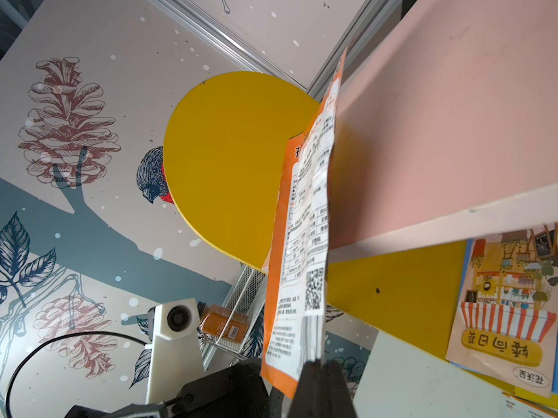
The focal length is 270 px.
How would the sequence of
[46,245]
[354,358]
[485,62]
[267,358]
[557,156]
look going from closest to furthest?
[557,156]
[485,62]
[267,358]
[46,245]
[354,358]

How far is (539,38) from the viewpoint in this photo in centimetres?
6.8

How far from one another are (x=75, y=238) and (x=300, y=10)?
59.8 centimetres

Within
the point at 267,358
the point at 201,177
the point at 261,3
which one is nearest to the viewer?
the point at 267,358

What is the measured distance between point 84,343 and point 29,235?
0.221 metres

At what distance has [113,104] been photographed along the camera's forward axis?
63.2 centimetres

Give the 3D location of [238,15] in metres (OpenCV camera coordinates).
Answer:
(-0.076, -0.371, 0.590)

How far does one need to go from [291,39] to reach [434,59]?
0.515 metres

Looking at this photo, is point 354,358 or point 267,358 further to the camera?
point 354,358

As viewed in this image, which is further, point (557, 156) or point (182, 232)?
point (182, 232)

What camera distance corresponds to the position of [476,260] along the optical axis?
0.331 metres

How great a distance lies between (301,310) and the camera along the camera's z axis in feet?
0.363

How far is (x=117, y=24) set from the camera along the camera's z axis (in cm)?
63.5

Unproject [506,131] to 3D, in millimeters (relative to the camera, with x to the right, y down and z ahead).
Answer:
(60, -19, 64)

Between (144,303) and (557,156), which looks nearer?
(557,156)

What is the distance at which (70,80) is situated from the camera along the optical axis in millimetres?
619

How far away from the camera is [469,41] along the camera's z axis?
102 mm

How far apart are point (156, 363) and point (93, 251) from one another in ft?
1.489

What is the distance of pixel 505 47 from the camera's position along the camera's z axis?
0.080m

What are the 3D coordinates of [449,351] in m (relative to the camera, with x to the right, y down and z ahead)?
(0.213, 0.167, 0.307)

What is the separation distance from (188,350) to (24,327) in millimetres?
505

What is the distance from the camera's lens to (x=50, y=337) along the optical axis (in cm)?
58.9

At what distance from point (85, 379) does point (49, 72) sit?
56.8 centimetres
